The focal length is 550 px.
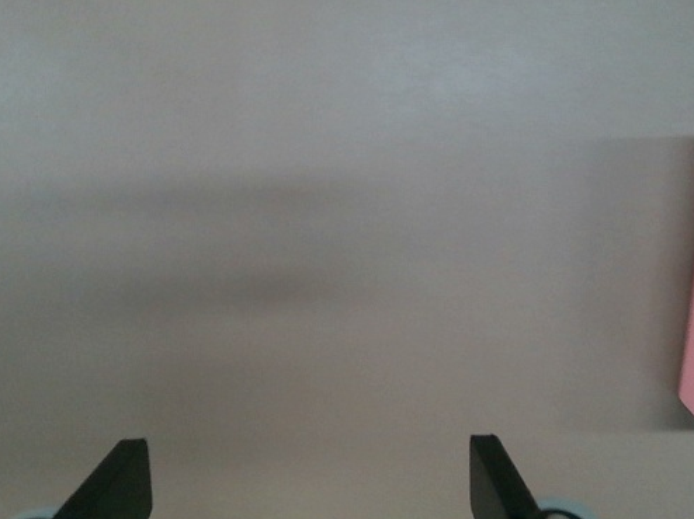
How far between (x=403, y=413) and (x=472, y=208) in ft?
0.80

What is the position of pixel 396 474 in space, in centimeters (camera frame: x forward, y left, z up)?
(64.2, -5.9, -25.3)

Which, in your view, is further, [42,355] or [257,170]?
[42,355]

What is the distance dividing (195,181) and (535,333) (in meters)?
0.40

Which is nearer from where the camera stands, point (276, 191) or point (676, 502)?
point (276, 191)

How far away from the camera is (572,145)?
21.47 inches

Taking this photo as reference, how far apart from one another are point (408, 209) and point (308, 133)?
0.13 meters

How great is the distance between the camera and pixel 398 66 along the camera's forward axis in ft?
1.74

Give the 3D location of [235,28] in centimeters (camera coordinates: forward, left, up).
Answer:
(52.5, 10.9, 22.6)

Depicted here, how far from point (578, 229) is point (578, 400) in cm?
19.8

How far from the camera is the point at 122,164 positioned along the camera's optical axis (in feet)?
1.84

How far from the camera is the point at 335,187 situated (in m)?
0.56

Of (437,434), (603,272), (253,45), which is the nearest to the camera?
(253,45)

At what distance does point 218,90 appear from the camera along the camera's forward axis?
54.0 centimetres

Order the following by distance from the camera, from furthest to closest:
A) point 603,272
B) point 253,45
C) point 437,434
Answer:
1. point 437,434
2. point 603,272
3. point 253,45

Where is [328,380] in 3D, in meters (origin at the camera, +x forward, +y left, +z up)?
(0.614, 0.021, -0.136)

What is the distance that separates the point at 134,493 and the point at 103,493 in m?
0.02

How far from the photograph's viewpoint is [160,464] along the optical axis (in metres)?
0.65

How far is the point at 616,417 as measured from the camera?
0.62m

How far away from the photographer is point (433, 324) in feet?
1.96

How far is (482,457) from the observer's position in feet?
0.45

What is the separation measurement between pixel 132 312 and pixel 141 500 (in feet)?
1.60
